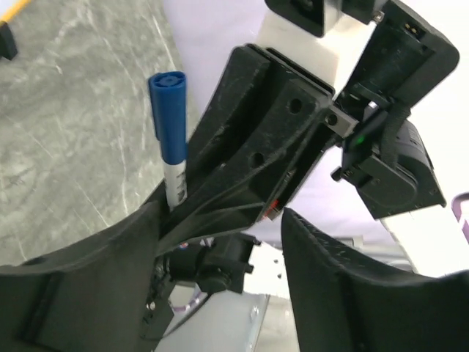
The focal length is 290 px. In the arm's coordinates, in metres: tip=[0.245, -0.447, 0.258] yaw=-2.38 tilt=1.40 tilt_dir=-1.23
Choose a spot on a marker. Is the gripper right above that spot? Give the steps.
Marker: pixel (166, 87)
Spot straight below the gripper: (202, 212)
Error right in the picture ~ -0.067 m
Error up in the picture ~ 0.032 m
Picture right, in the arm's axes = (cos(yaw), sin(yaw)) = (cos(-2.38), sin(-2.38)) = (-0.724, -0.690)
Picture up, in the arm's axes = (-sin(yaw), cos(yaw)) = (0.690, -0.724)
Move = error right * picture right + error up * picture up = -0.067 * (-0.724, -0.690) + 0.032 * (0.690, -0.724) = (0.071, 0.023) m
Goal = tip + move = (0.245, -0.447) + (0.071, 0.023) = (0.316, -0.424) m
Length of the move = sqrt(0.071**2 + 0.023**2) = 0.075 m
Lined up (within 0.02 m)? 0.075 >= 0.02, so no
